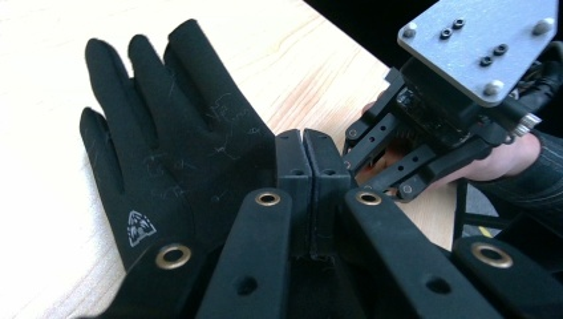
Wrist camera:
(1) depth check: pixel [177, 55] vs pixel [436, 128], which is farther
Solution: pixel [177, 55]
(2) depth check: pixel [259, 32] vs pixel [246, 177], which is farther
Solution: pixel [259, 32]
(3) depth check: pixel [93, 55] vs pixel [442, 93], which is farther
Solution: pixel [93, 55]
